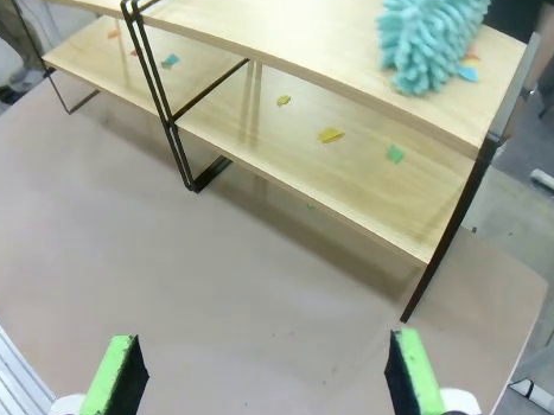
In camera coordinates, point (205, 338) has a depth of 0.57 metres.
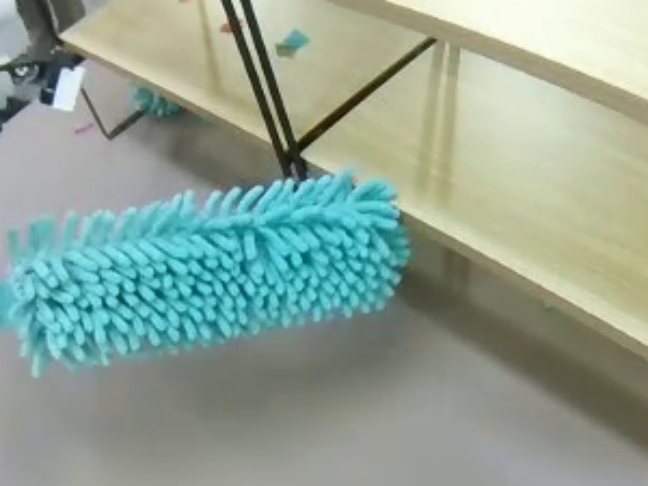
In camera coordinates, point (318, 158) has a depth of 0.62 metres.
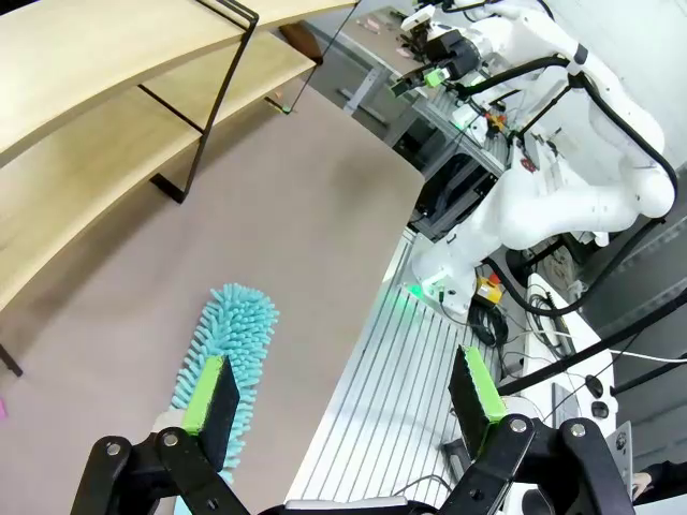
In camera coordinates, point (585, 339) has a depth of 1.24 metres.
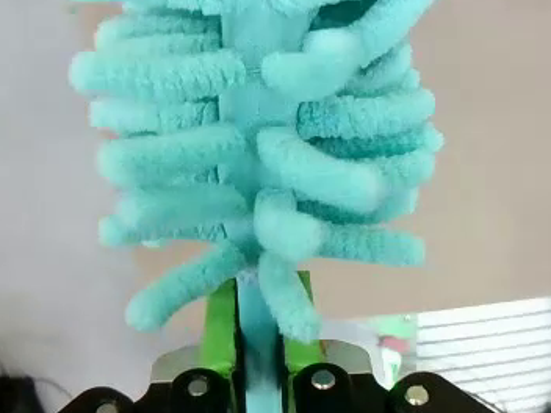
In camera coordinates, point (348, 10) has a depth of 0.11 metres.
